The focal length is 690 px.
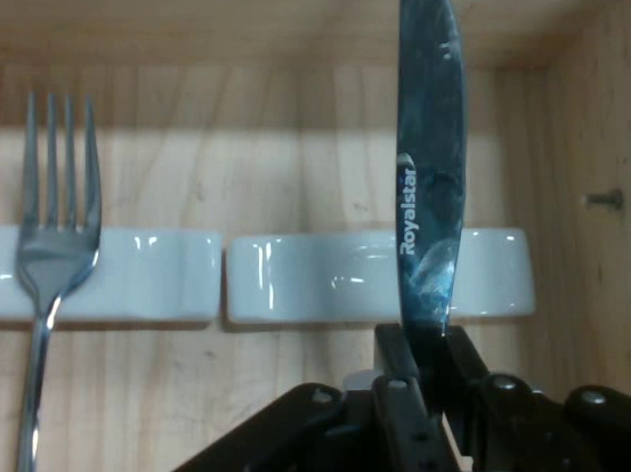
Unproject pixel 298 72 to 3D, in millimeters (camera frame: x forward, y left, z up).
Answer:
(283, 7, 67)

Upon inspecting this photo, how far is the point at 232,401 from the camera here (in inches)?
9.86

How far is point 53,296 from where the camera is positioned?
241 millimetres

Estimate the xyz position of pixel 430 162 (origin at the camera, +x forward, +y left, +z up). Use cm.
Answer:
(17.2, -2.9, 1.8)

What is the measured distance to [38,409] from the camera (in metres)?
0.241

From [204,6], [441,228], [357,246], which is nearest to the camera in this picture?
[441,228]

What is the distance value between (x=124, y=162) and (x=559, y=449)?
205 mm

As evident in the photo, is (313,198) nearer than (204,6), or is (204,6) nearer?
(204,6)

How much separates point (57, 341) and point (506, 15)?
0.199 metres

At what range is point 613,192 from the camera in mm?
240

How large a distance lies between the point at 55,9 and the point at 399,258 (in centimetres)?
15.1

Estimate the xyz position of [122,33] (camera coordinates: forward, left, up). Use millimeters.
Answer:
(253, 70, 74)

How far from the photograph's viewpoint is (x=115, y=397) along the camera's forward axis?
0.811 feet

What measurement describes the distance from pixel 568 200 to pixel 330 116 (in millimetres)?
99

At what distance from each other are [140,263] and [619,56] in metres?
0.180

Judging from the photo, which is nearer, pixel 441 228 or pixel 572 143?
pixel 441 228

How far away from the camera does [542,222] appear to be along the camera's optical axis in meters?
0.274

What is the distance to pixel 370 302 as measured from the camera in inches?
9.98

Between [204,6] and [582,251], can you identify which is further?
[582,251]

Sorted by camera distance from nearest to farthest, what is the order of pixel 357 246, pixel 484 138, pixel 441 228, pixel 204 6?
pixel 441 228
pixel 204 6
pixel 357 246
pixel 484 138

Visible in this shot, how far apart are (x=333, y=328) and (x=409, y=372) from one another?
0.373 feet

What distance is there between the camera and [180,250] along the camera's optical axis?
25.1 centimetres

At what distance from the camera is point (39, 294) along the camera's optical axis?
24.0cm
